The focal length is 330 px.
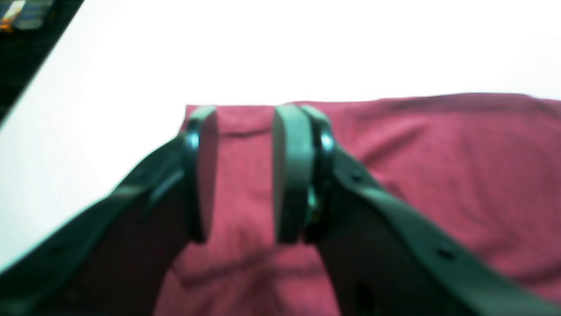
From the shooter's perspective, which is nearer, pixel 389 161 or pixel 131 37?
pixel 389 161

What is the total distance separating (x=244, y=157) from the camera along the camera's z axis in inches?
7.86

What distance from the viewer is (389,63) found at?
0.227 m

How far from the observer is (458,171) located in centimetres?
18.6

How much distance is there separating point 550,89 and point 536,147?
4.5cm

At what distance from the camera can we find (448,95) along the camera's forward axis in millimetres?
210

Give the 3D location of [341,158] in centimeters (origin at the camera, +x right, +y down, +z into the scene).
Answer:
(1.7, 0.0, 9.8)

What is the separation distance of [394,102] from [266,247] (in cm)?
12.0

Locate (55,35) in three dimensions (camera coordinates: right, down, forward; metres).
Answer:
(-0.463, -0.252, 0.613)

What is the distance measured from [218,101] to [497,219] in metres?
0.175

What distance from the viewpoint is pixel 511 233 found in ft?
0.558

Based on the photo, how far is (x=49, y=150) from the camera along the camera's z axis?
21.7 cm

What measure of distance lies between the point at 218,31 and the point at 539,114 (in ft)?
0.733

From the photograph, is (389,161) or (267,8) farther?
(267,8)

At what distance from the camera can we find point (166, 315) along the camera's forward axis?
0.160 m

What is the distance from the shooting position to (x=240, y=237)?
0.177 m

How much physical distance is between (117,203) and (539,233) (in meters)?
0.191

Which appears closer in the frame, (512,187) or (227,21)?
(512,187)

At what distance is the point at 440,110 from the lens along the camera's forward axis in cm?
20.4

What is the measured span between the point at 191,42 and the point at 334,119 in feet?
0.452

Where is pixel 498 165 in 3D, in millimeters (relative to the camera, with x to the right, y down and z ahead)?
(116, 4, 186)
